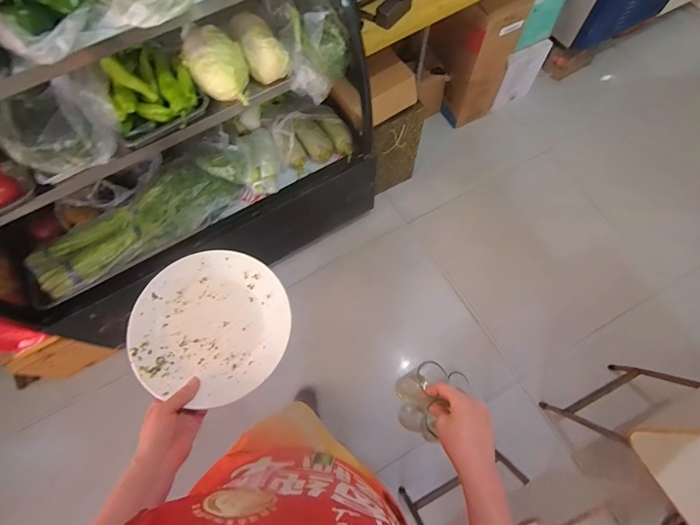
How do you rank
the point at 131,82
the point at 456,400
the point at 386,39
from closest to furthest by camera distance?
the point at 456,400 < the point at 131,82 < the point at 386,39

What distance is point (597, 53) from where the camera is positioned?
1973mm

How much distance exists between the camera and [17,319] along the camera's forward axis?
1.108 meters

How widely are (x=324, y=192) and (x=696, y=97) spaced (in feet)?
6.971

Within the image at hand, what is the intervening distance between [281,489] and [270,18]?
1175 millimetres

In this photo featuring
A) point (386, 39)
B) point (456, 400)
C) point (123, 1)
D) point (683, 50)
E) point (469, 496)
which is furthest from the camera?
point (683, 50)

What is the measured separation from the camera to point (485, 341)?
5.203 ft

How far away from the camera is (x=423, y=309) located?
1601 millimetres

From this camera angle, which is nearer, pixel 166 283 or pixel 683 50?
pixel 166 283

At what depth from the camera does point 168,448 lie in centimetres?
50.1

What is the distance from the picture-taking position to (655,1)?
6.191ft

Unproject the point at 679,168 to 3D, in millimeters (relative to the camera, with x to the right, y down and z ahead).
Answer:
(1752, -503, 1964)

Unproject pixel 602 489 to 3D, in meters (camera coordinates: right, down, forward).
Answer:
(0.914, 0.822, 1.338)

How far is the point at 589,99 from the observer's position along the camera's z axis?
2.064 meters

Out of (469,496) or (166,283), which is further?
(166,283)

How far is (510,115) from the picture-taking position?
2.068 m

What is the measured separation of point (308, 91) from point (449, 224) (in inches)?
35.24

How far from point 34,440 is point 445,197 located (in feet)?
6.484

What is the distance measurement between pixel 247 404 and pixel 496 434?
99.7 cm

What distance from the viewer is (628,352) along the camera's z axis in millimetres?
1423

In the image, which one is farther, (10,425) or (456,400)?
(10,425)

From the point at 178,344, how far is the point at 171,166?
2.767 feet

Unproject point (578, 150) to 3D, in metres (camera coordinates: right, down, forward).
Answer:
(1.244, -0.609, 2.009)
